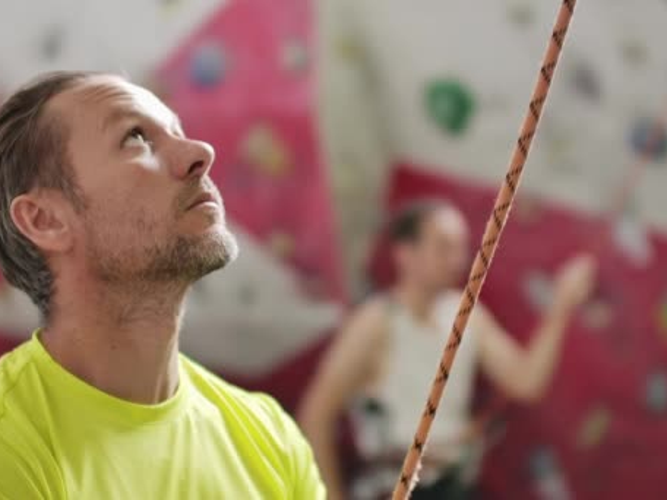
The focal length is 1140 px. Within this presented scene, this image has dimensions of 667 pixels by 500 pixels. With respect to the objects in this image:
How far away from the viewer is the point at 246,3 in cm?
212

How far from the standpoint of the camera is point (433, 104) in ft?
7.47

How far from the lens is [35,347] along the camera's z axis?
0.92 m

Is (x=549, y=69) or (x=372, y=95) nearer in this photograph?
(x=549, y=69)

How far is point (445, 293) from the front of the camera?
2196 millimetres

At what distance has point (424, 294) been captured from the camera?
7.13 ft

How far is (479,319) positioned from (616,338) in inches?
12.6

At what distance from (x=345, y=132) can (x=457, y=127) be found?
0.24m

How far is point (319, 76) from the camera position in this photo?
7.09ft

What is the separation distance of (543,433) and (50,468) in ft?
5.30

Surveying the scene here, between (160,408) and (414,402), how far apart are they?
1.24 metres

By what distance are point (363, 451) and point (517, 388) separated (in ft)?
1.11

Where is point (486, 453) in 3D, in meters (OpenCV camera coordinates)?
(0.30, 0.40, 2.26)

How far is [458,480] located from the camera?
7.14 feet

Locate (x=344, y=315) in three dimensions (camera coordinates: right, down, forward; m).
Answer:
(0.02, 0.12, 2.16)

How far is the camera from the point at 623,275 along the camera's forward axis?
232 cm

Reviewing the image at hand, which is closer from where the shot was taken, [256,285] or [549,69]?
[549,69]

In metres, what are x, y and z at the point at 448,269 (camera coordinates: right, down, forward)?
(0.22, 0.04, 2.18)

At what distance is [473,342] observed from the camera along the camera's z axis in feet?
7.25

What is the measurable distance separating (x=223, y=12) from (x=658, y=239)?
99cm

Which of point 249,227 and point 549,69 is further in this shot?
point 249,227
